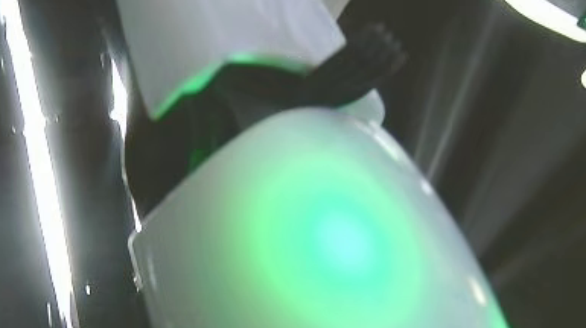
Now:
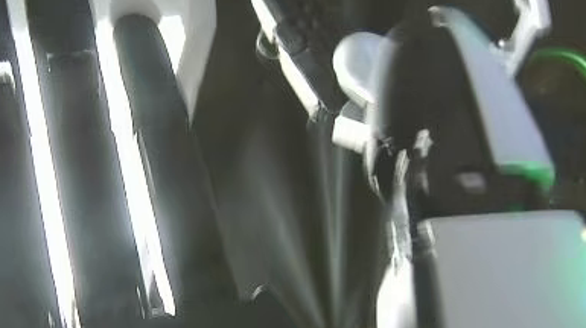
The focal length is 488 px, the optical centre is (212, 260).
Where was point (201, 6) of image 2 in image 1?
out of view
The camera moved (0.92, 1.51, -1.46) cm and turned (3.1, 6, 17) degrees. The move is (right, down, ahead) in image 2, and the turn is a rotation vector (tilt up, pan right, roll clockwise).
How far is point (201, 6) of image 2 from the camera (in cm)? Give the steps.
Match in image 1: out of view, so can't triangulate
Depth by eye ≈ 61.8 cm
